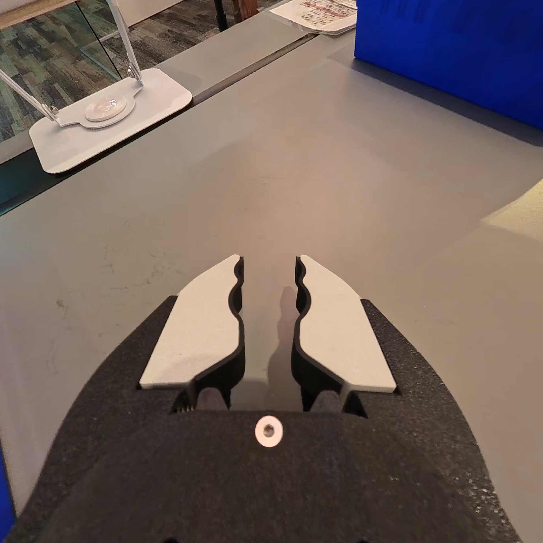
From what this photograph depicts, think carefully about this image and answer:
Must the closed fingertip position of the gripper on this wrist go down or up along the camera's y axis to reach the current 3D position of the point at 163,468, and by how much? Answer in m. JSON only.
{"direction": "down", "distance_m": 0.046}

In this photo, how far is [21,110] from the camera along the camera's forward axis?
2.113 m

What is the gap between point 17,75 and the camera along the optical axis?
2548 millimetres

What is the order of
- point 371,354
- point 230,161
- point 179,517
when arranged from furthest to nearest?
point 230,161 → point 371,354 → point 179,517

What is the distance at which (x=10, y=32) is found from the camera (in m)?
3.321

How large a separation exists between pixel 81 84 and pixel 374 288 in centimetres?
329.3

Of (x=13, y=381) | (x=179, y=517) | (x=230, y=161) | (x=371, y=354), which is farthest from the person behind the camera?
(x=230, y=161)

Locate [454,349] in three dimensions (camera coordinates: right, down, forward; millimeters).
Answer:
(120, 51, 149)

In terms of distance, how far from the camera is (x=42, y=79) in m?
2.380

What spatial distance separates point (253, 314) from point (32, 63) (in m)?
4.439

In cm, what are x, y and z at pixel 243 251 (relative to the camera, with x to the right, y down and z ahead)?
(-2.6, -1.8, 20.6)

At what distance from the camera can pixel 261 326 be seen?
0.173 meters

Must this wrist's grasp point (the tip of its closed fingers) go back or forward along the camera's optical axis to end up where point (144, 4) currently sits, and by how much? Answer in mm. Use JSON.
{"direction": "forward", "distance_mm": 2519}

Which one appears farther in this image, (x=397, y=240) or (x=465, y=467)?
(x=397, y=240)

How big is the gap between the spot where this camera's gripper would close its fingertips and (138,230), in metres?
0.166

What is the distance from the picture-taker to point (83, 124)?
32.8 cm

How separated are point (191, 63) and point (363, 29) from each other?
278 millimetres

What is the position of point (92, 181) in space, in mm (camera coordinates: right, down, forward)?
(-219, -110, 279)

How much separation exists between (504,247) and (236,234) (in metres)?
0.218

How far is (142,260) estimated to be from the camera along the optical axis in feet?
0.708

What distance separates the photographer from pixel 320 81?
12.37 inches

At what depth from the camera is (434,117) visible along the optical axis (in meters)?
0.252

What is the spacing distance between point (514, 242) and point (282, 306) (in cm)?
18.7

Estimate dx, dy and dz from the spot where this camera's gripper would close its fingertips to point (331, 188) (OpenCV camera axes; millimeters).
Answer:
(60, -74, 82)

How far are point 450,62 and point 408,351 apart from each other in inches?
13.33

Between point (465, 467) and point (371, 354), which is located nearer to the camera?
point (465, 467)

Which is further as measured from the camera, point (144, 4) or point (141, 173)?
point (144, 4)
